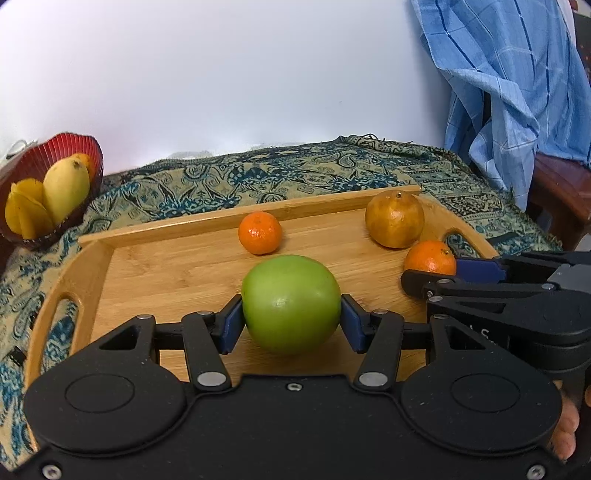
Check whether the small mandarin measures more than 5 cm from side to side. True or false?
False.
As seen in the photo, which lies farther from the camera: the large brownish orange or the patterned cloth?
the patterned cloth
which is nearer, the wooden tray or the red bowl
The wooden tray sits closer.
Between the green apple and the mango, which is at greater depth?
The mango, it's more distant.
